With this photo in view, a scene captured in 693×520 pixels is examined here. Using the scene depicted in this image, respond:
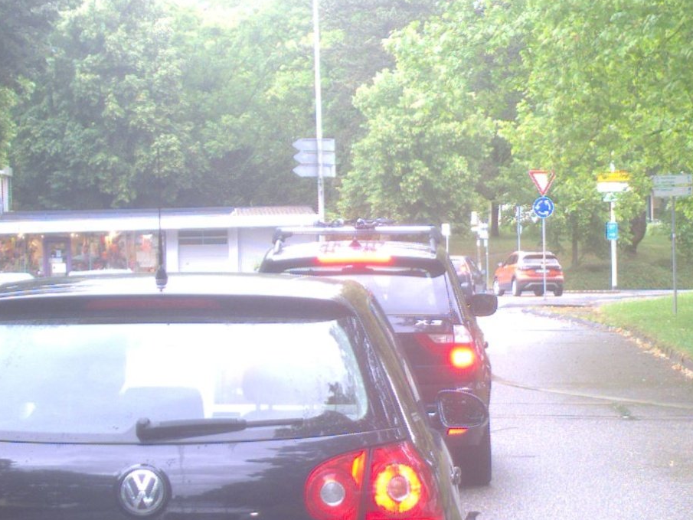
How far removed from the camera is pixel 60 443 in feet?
22.4

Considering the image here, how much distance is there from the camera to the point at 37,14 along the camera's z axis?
33221 mm

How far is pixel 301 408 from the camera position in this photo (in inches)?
264

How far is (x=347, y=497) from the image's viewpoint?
6655 mm

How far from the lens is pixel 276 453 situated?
21.8 ft

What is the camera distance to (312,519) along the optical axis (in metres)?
6.43

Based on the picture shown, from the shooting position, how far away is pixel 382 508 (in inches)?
273

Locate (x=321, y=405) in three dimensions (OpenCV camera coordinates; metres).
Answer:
(-0.07, 0.39, 7.07)

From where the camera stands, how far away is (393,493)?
6.73 m

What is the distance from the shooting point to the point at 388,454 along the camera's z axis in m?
6.56

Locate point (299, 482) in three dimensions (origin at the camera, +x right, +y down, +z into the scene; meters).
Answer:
(-0.12, 0.56, 6.66)
